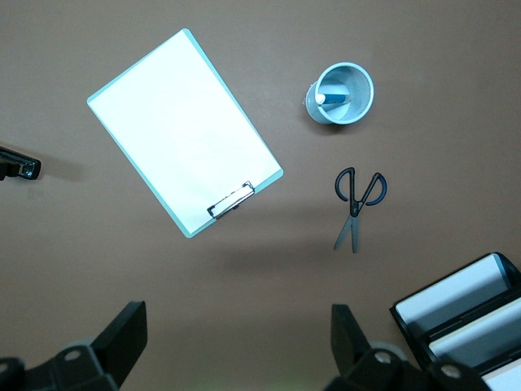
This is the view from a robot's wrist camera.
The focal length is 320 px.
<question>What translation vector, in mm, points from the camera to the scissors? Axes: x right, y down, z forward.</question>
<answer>(175, 16, 594)</answer>
